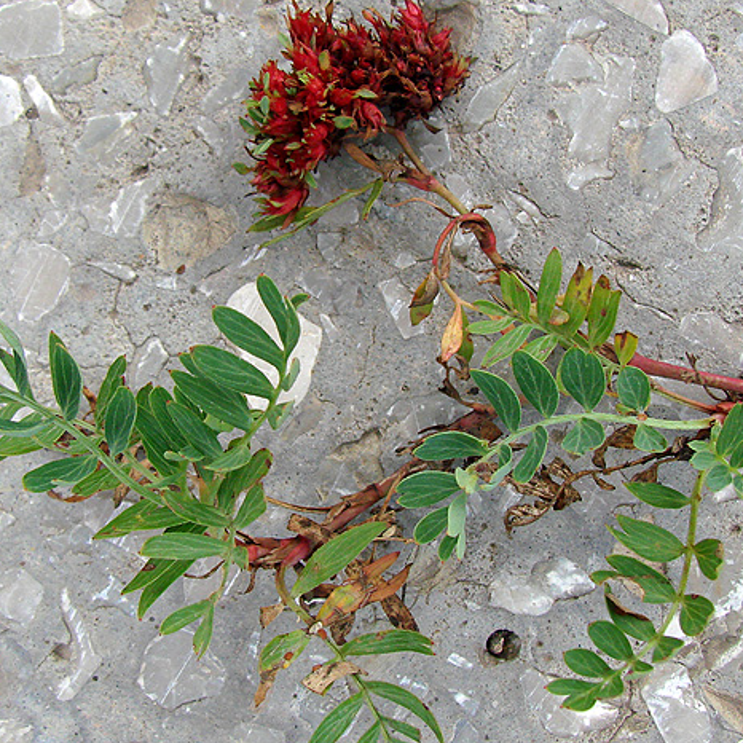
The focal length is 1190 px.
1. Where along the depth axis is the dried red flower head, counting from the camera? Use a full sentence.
Along the camera's viewing axis, the dried red flower head is 7.6 in out.
